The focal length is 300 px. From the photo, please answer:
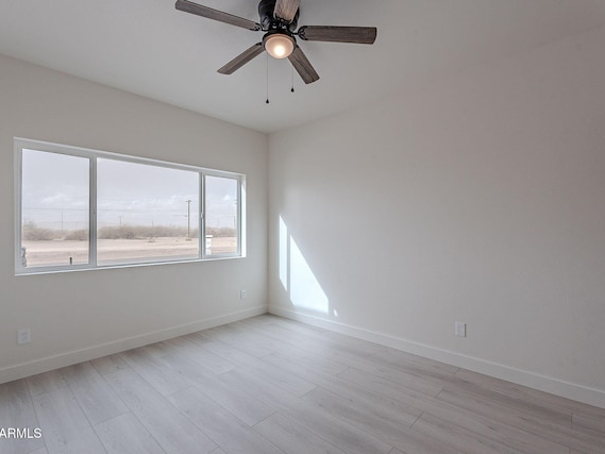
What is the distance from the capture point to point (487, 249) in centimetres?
263

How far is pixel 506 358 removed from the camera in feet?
8.26

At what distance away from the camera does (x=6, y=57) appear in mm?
2510

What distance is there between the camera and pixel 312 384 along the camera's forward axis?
2.48m

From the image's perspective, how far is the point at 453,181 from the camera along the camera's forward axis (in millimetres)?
2812

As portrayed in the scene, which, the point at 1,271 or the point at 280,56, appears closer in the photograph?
the point at 280,56

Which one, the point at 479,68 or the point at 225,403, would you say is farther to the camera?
the point at 479,68

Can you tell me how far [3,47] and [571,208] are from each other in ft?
15.0

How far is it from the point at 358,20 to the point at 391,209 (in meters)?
1.78

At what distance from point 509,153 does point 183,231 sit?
354 cm

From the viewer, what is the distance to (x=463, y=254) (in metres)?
2.76

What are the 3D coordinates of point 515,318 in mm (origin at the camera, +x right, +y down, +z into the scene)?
(1769, 760, 2480)

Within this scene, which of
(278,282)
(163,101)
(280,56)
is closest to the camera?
(280,56)

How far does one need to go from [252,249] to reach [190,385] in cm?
216

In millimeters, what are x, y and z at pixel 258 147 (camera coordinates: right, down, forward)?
(-650, -1190, 4482)

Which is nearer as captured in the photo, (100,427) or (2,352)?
(100,427)

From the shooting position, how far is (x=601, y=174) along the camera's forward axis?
2137 mm

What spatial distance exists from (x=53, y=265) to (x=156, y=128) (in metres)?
1.72

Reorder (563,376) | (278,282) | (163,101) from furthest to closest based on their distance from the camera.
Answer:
(278,282) > (163,101) > (563,376)

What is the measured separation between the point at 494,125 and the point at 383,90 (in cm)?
112

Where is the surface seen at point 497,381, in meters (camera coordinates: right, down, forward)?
(1.64, 1.30, 2.51)

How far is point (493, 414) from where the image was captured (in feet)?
6.79

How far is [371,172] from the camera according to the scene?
134 inches
